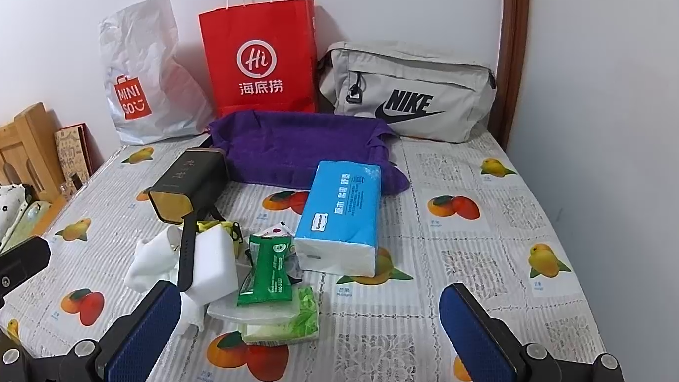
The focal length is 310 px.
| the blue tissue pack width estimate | 8.5 cm |
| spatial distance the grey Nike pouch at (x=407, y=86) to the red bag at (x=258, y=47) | 31.1 cm |
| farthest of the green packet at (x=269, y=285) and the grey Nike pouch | The grey Nike pouch |
